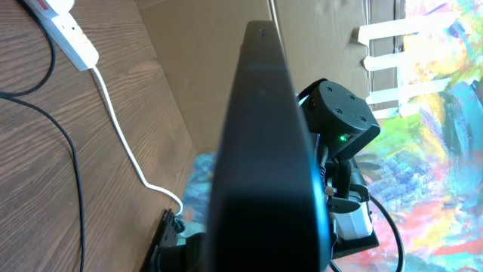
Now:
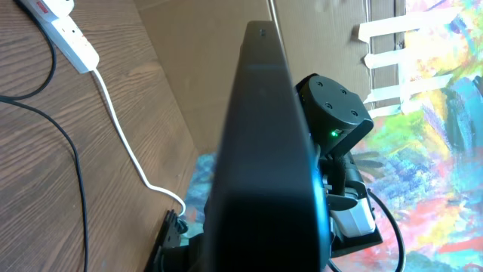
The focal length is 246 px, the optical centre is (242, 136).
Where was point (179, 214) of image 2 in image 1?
[176, 214]
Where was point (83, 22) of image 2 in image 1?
[83, 19]
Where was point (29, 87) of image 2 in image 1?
[27, 83]
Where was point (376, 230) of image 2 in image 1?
[373, 233]
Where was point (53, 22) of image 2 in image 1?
[53, 19]
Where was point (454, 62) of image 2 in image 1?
[452, 66]
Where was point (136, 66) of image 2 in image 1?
[136, 65]
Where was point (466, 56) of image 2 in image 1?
[464, 60]
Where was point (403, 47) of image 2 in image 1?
[402, 50]
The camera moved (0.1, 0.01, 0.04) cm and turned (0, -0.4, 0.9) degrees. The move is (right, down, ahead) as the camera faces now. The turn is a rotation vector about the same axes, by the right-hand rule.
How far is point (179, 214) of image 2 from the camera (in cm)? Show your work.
Same point in image 1: (176, 214)
Lens distortion: small
Corrected for the turn = (176, 214) rotated by (0, 0.4, -0.9) degrees = (179, 215)
Parallax in y = 215 - 214 = 1 px, too small to triangulate
Estimated depth ≈ 75.4 cm
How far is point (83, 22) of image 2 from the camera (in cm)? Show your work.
Same point in image 1: (83, 19)
Lens distortion: small
Corrected for the turn = (83, 19) rotated by (0, 0.4, -0.9) degrees = (84, 22)
Parallax in x = 84 - 83 = 1 px, too small to triangulate
Estimated depth ≈ 53.6 cm
